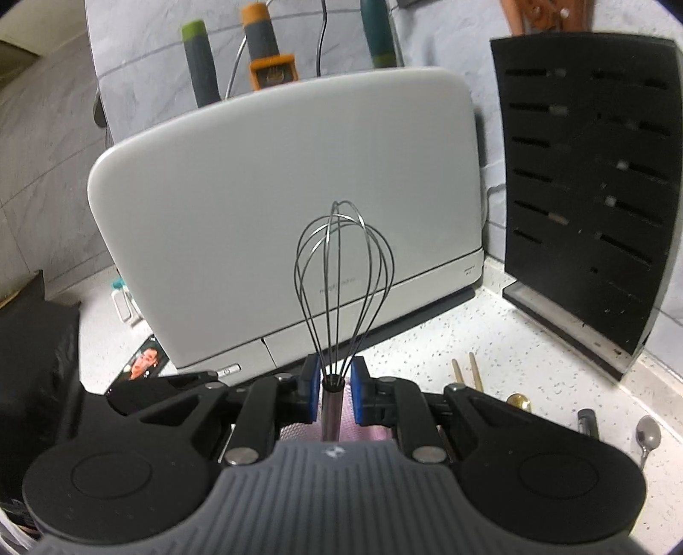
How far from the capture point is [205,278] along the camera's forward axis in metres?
0.267

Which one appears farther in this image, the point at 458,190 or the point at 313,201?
the point at 458,190

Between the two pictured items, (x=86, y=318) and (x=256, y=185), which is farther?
(x=86, y=318)

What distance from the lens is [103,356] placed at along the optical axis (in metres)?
0.483

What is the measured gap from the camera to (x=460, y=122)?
0.925 ft

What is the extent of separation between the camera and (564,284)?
0.733 feet

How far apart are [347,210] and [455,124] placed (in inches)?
5.86

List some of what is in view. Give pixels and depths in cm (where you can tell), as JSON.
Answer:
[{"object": "steel spoon", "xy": [646, 431]}, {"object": "whisk", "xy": [341, 278], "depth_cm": 31.7}, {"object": "gold spoon", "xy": [518, 401]}]

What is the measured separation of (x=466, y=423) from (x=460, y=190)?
1.014ft

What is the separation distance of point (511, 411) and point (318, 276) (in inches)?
9.81

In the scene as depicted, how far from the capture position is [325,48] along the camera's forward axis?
0.339 m

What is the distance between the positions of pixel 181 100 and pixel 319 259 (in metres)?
0.284

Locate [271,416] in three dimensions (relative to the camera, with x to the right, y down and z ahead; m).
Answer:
(-0.016, 0.030, 0.071)

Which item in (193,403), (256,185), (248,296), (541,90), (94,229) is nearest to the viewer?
(193,403)

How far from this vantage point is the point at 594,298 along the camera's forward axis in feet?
0.643

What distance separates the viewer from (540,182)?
0.211 metres

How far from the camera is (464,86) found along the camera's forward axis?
263mm

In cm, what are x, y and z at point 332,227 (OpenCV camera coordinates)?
(-0.5, -5.7, 28.7)
